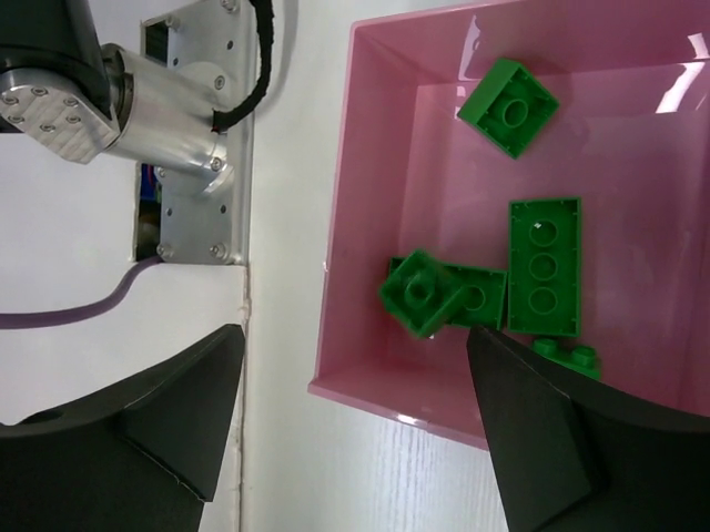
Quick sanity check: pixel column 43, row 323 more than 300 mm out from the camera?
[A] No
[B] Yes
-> [A] No
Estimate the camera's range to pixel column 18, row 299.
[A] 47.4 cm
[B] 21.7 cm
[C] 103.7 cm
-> [A] 47.4 cm
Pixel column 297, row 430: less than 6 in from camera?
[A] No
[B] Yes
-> [A] No
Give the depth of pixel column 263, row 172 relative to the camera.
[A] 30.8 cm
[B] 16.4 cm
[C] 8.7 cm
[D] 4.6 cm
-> [A] 30.8 cm
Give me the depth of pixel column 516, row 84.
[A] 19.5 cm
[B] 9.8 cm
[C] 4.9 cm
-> [A] 19.5 cm
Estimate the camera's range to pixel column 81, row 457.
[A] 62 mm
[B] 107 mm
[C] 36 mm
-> [A] 62 mm
